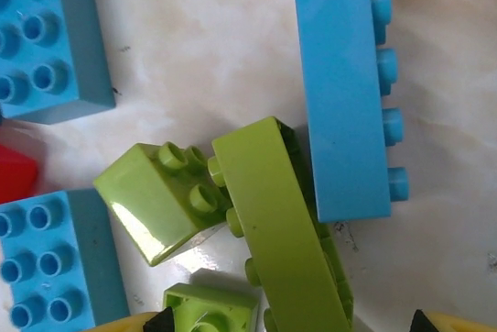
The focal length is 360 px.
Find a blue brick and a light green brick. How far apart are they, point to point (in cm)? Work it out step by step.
Blue brick: at (53, 80), depth ≈ 11.6 cm
Light green brick: at (156, 189), depth ≈ 10.2 cm
Difference across the image ≈ 5.3 cm
Depth difference = 11.6 - 10.2 = 1.4 cm
Straight-line distance = √(difference across the image² + depth difference²) = √(5.3² + 1.4²) = 5.5 cm
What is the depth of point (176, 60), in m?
0.13
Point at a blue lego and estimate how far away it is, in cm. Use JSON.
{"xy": [344, 17], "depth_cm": 9.0}
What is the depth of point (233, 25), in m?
0.13
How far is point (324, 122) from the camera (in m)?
0.09
